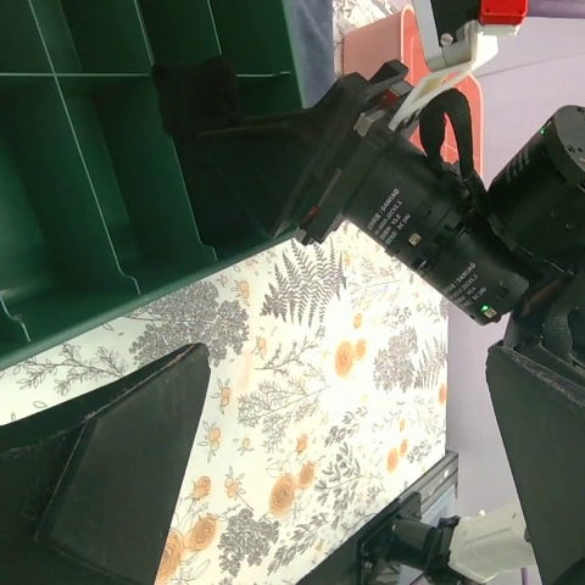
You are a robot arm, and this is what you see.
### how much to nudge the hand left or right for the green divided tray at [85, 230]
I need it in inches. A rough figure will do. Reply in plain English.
Estimate: 6 in left.

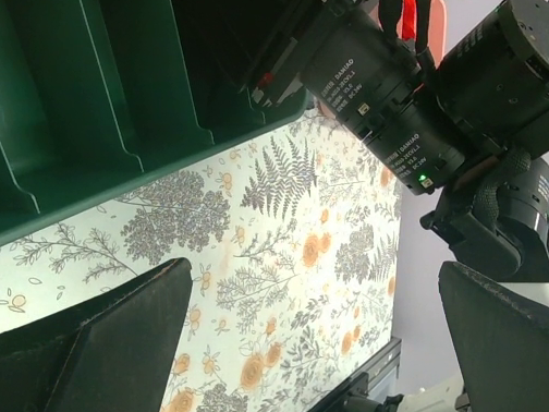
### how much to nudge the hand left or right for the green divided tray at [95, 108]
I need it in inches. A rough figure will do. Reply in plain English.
Estimate: 5 in left.

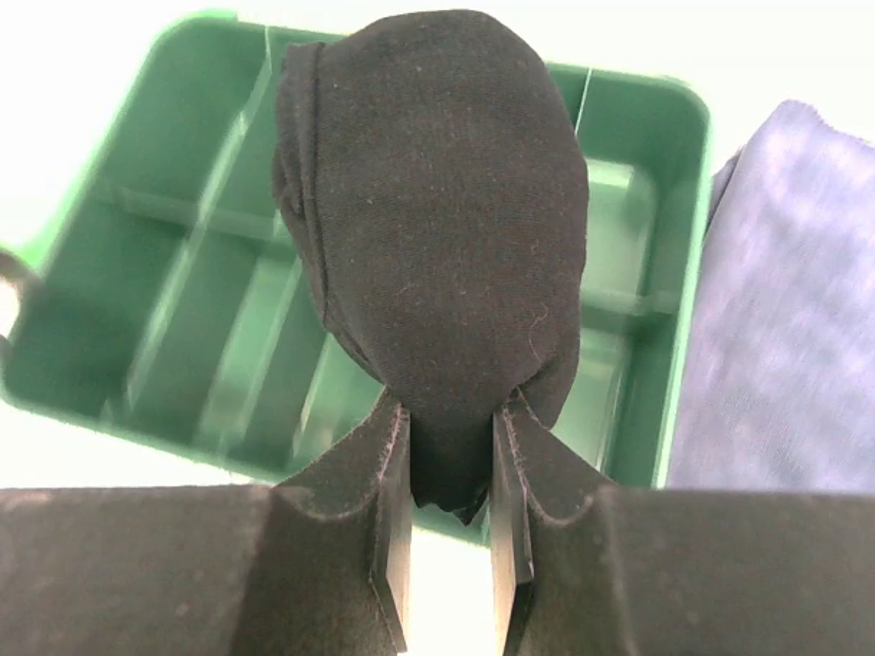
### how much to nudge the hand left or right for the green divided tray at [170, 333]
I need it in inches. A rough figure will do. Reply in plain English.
Estimate: 6 in left.

